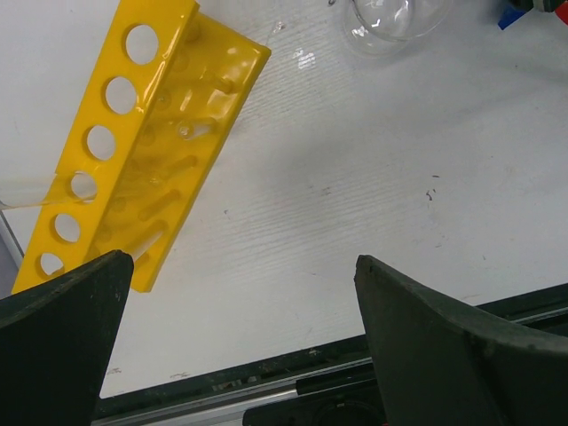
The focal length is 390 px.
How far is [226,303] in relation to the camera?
1.160ft

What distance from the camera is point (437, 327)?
0.085 metres

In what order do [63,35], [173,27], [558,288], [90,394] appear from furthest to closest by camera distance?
[558,288] → [63,35] → [173,27] → [90,394]

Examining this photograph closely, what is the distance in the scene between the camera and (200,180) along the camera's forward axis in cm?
31.5

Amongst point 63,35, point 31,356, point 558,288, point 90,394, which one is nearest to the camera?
point 31,356

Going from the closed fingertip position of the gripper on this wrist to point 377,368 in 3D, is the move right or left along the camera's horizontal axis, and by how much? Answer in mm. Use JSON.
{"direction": "right", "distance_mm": 47}

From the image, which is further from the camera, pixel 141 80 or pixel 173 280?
pixel 173 280

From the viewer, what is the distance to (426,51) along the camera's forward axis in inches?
11.54

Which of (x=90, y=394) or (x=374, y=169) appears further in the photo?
(x=374, y=169)

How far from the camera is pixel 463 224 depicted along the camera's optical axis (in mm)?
326

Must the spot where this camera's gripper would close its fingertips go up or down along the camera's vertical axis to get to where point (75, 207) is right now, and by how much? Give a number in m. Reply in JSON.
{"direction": "up", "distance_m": 0.023}

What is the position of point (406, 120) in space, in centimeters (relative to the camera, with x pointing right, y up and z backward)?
(9.4, 7.2, -30.6)

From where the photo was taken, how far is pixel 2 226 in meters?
0.359

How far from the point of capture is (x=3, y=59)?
30.2cm

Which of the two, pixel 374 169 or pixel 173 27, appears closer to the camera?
pixel 173 27

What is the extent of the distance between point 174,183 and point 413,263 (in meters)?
0.213

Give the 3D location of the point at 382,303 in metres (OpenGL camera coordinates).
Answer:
(0.030, -0.028, -0.120)

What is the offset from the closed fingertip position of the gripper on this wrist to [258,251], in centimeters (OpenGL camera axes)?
(-0.6, -1.5, -19.0)

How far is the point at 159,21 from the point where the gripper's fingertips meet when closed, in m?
0.148

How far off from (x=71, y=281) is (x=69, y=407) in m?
0.034

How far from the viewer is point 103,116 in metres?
0.222

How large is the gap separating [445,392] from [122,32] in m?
0.227

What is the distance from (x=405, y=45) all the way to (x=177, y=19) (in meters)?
0.171

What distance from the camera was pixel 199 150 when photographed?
0.998ft

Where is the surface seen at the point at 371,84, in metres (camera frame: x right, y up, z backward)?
(0.066, 0.098, -0.300)

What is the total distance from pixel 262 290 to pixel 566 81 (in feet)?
0.939

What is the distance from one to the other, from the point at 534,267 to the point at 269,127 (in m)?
0.250
